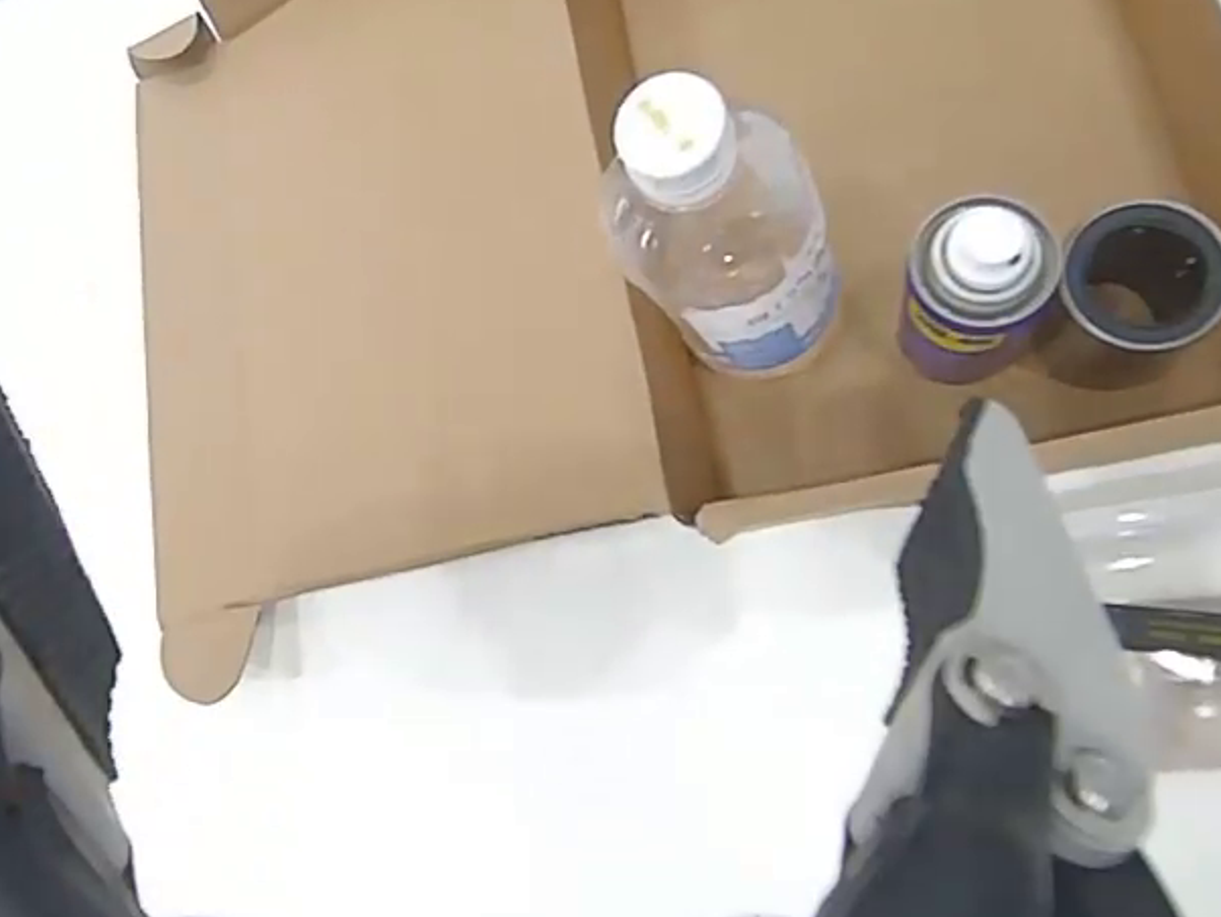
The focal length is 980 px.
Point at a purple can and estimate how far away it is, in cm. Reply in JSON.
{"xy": [978, 283], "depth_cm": 29.3}
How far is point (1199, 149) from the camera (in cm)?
35.1
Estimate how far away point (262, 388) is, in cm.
47.1
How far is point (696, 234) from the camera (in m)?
0.278
